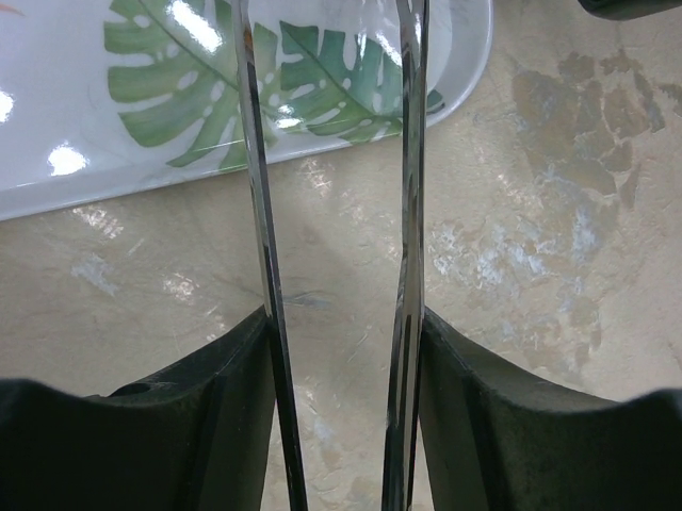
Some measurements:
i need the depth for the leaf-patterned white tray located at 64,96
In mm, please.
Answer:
About 159 mm from the camera.
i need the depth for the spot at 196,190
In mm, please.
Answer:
About 180 mm from the camera.
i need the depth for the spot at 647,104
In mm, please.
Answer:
About 215 mm from the camera.
